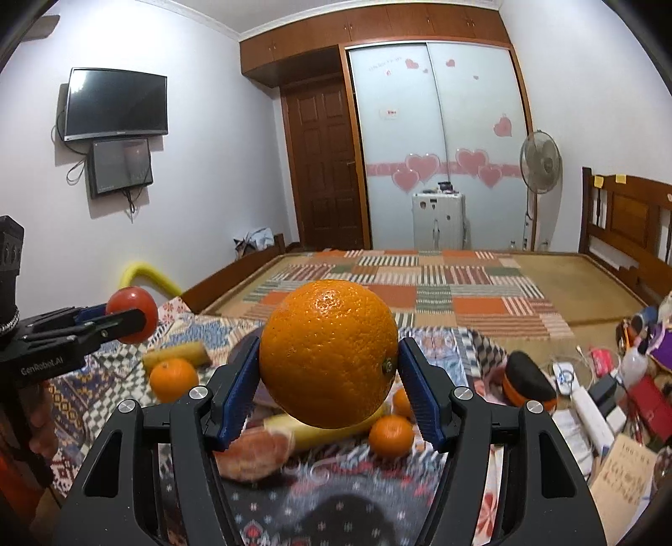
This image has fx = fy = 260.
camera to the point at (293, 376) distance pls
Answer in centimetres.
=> Approx. 9.0 centimetres
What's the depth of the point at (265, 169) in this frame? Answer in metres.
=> Approx. 2.512 metres
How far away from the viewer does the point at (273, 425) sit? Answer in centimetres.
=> Approx. 18.5 centimetres
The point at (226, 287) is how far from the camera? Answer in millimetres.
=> Approx. 1086 millimetres
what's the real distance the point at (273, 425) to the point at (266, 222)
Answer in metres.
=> Approx. 2.561 metres
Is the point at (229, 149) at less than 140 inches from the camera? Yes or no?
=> Yes
